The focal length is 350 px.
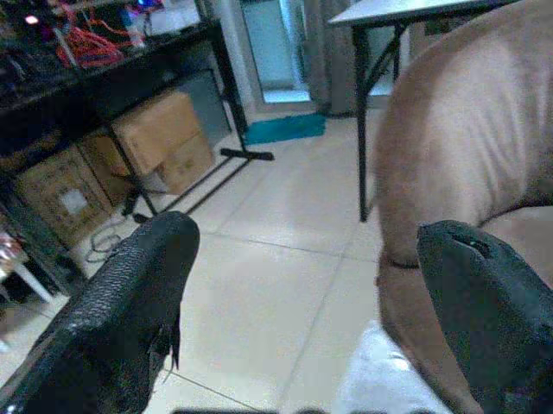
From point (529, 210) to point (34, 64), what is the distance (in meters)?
1.608

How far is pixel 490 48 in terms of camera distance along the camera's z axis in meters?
0.627

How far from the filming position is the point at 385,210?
1.920ft

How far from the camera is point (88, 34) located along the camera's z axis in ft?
3.767

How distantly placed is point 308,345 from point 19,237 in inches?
38.83

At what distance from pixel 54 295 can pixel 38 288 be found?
0.255 ft

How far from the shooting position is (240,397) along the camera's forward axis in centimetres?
90.0

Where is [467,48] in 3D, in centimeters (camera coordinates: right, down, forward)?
(33.7, -28.3, 62.7)

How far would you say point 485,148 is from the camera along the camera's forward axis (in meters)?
0.619

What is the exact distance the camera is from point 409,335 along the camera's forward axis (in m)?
0.564

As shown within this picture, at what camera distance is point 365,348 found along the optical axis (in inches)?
23.13

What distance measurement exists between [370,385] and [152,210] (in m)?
1.180

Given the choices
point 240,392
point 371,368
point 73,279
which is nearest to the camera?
point 371,368

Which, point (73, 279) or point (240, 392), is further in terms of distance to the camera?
point (73, 279)

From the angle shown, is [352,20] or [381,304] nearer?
[381,304]

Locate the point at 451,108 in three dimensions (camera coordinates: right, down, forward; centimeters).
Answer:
(28.8, -16.4, 58.6)

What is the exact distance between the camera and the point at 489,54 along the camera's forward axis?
2.048ft

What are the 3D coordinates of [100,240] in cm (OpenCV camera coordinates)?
(-79.0, 15.1, 155.5)

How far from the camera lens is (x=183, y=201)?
1696 millimetres

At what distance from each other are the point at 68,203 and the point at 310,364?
123.7cm

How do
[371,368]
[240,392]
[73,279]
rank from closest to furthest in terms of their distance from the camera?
[371,368], [240,392], [73,279]

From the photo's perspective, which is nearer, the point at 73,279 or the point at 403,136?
the point at 403,136

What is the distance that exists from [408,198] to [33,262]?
1322mm
